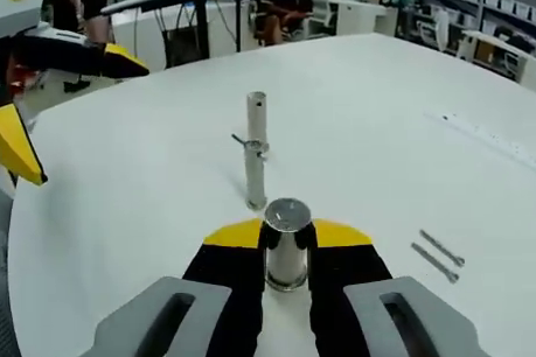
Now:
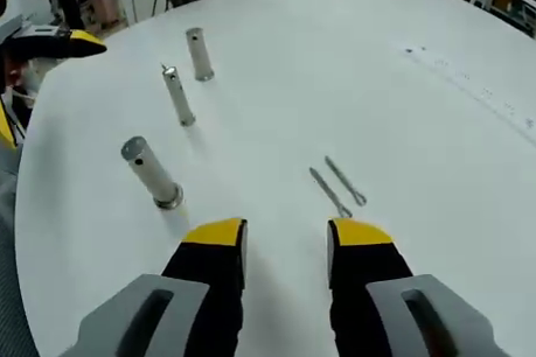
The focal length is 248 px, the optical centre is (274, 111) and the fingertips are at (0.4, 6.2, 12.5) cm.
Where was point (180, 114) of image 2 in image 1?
[250, 194]
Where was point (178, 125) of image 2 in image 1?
[243, 204]
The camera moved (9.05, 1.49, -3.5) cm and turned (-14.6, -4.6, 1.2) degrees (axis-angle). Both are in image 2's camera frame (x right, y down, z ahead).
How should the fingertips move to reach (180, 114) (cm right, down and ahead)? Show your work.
Same point in image 1: (250, 194)
Lens distortion: small
With the camera's turn undone = (250, 194) rotated by (14.6, 4.6, -1.2) degrees = (272, 128)
Parallax in x = 272 − 180 = 92 px
Pixels from centre = 272 − 274 = -2 px
Depth = (focal length × move right − pixels from centre × move ahead) / parallax = (248 × 9.05 − (-2) × (-3.5)) / 92 = (2244.4 − 7) / 92 = 2237.4 / 92 = 24.3 cm
Right of the camera ≈ -9.7 cm
Down from the camera ≈ 0.4 cm
From the fingertips = (right, down, depth) − fingertips = (-9.7, 0.4, 24.3) − (0.4, 6.2, 12.5) = (-10.1, -5.8, 11.8) cm
If I closed now, would that point be between the fingertips? no
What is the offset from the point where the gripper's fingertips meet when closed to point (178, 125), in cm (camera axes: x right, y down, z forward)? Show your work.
Same point in image 1: (243, 204)
Lens distortion: small
With the camera's turn undone = (243, 204) rotated by (14.6, 4.6, -1.2) degrees = (266, 137)
Parallax in x = 266 − 178 = 88 px
Pixels from centre = 266 − 274 = -8 px
Depth = (focal length × move right − pixels from centre × move ahead) / parallax = (248 × 9.05 − (-8) × (-3.5)) / 88 = (2244.4 − 28) / 88 = 2216.4 / 88 = 25.2 cm
Right of the camera ≈ -10.3 cm
Down from the camera ≈ 1.5 cm
From the fingertips = (right, down, depth) − fingertips = (-10.3, 1.5, 25.2) − (0.4, 6.2, 12.5) = (-10.7, -4.7, 12.7) cm
If I closed now, would that point be between the fingertips? no
